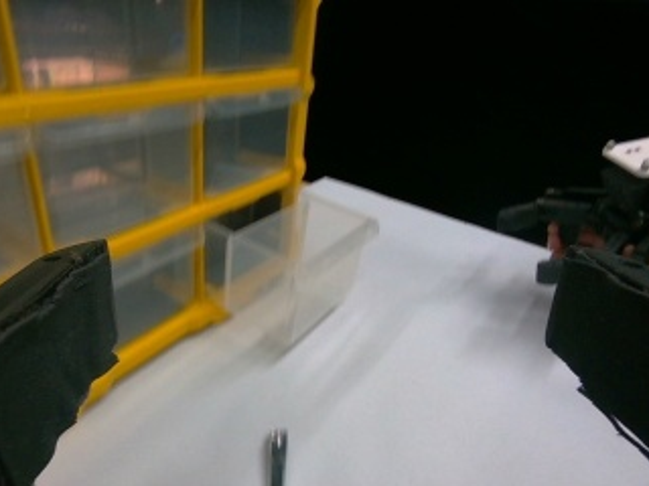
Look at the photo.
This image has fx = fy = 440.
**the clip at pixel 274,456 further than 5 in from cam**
yes

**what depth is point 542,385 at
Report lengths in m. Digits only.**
0.391

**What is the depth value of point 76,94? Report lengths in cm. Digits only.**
22.8

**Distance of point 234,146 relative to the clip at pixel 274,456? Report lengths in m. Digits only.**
0.236

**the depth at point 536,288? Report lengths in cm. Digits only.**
53.3

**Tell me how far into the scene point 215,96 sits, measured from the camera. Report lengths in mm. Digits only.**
313

